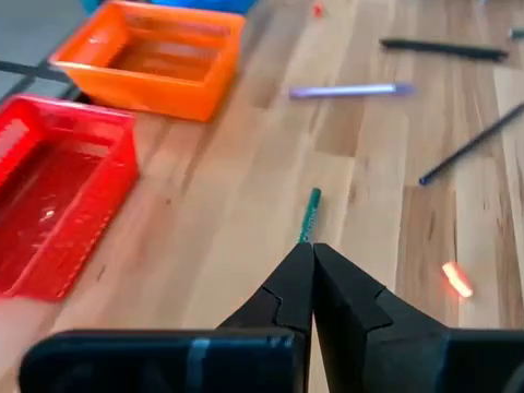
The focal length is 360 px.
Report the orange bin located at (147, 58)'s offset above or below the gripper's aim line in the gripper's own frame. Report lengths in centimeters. 7.0 cm up.
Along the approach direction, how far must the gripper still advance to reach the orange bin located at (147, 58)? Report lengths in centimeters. 33.0 cm.
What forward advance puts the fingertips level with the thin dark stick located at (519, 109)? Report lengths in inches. 10.4 in.
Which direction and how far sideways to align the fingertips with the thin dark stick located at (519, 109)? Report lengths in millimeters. 222 mm right.
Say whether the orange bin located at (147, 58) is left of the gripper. Yes.
